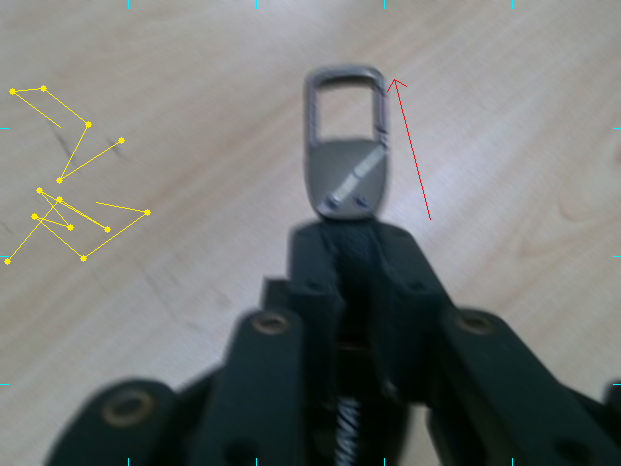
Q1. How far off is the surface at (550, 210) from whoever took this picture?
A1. Approximately 194 mm.

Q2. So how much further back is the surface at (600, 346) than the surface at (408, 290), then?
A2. Approximately 93 mm.

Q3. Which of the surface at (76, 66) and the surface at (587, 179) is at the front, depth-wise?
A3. The surface at (587, 179).

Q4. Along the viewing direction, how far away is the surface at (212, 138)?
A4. Approximately 213 mm.

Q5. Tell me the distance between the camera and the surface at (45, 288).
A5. Approximately 188 mm.

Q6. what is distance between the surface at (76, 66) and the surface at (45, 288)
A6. Approximately 127 mm.

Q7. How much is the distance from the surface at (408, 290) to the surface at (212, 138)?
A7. Approximately 162 mm.

